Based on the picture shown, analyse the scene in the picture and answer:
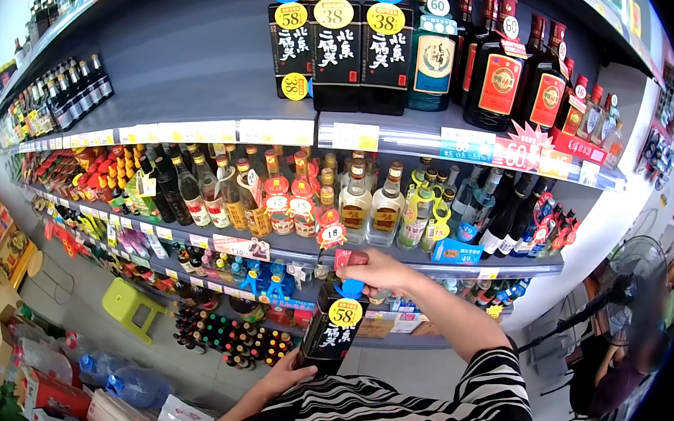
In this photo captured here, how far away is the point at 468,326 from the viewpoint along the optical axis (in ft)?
1.077

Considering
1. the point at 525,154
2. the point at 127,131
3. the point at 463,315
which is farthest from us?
the point at 127,131

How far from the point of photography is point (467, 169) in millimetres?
627

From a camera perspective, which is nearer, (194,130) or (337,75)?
(337,75)

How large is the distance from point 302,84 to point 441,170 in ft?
1.345

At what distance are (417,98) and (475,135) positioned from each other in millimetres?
127

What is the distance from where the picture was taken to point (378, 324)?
109.5cm

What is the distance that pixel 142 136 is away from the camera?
417 mm

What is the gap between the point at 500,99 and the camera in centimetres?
34.8

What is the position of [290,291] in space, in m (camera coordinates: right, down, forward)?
(-0.173, 0.313, 0.936)

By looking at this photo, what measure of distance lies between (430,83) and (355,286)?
366 mm

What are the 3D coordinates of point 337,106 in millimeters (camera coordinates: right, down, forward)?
(2, -173, 402)

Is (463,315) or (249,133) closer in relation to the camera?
(463,315)

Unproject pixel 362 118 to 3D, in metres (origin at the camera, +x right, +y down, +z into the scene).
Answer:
(0.044, -0.149, 0.396)

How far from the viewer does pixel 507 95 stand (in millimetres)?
343

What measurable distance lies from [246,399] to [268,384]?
5.8 cm

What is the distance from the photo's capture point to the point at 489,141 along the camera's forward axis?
37.0 cm

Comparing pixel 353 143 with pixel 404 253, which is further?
pixel 404 253

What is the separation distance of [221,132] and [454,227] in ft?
2.212

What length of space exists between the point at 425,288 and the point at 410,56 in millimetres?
353

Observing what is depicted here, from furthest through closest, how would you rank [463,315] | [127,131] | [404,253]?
[404,253] → [127,131] → [463,315]

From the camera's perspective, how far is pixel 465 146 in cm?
37.8

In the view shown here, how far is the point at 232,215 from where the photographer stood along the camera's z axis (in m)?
0.670
